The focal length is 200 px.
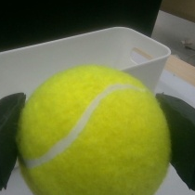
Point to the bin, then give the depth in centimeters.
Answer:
(13,78), 24.3 centimeters

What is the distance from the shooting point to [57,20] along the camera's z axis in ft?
3.388

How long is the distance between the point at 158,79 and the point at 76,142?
22.2cm

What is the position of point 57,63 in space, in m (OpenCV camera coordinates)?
(-0.055, -0.046, 0.270)

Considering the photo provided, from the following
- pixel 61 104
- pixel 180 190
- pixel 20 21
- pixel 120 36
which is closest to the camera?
pixel 61 104

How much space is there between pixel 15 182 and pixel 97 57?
0.200 metres

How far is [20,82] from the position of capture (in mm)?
252

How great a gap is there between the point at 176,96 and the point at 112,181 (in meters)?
0.309

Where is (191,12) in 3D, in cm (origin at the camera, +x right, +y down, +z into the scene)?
(70.2, -64.0, 159.5)

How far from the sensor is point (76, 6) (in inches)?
40.88

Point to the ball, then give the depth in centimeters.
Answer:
(93, 129), 5.8 centimeters

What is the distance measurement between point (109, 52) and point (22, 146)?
0.871ft

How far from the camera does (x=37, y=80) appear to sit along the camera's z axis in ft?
0.873

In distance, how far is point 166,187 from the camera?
0.722 ft

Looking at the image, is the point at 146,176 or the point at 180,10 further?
the point at 180,10

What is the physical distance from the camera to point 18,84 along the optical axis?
0.252 m

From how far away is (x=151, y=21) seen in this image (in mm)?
1300

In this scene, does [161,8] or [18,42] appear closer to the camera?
[18,42]

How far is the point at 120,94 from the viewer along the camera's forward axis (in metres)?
0.064
